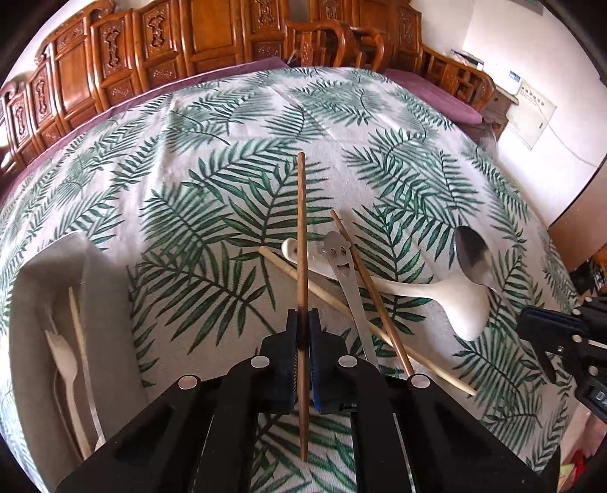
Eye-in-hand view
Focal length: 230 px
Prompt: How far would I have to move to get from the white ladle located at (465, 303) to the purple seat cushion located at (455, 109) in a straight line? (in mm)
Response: 972

